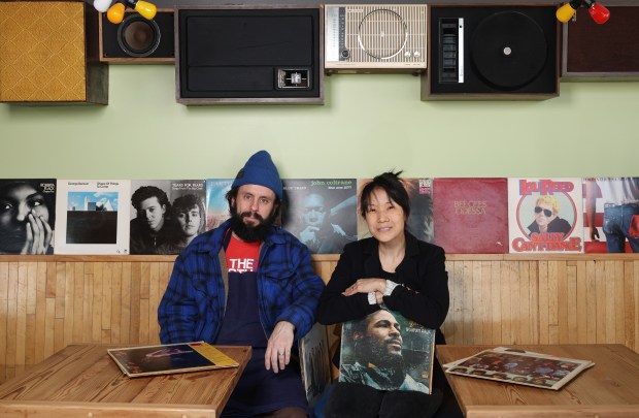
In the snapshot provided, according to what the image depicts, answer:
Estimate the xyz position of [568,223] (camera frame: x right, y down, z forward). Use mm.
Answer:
(1215, 70, 3162)

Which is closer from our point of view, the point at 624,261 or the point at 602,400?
the point at 602,400

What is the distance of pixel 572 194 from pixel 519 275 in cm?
47

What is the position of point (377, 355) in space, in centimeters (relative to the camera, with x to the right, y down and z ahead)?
(20, 51, 225)

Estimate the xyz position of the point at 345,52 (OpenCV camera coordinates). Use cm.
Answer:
(12, -71, 293)

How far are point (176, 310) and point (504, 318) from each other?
156 centimetres

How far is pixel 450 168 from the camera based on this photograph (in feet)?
10.5

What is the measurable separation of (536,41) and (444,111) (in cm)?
53

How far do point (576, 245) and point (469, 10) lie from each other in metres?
1.24

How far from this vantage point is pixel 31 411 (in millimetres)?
1561

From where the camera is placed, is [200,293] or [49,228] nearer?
[200,293]

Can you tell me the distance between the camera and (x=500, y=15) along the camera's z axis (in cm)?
288

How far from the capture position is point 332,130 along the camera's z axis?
10.5 feet

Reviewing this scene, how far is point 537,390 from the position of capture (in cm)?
167

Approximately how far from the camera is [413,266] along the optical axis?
253 centimetres

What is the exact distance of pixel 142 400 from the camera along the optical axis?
1.57 metres

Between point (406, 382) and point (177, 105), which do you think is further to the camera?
point (177, 105)

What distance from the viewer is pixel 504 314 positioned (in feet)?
10.3

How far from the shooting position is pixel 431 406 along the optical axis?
220 cm

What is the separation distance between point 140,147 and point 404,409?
6.07 feet

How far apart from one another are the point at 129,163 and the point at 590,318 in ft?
7.81

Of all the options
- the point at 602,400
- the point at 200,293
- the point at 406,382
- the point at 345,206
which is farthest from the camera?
the point at 345,206

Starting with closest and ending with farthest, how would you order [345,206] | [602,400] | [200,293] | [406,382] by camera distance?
[602,400]
[406,382]
[200,293]
[345,206]
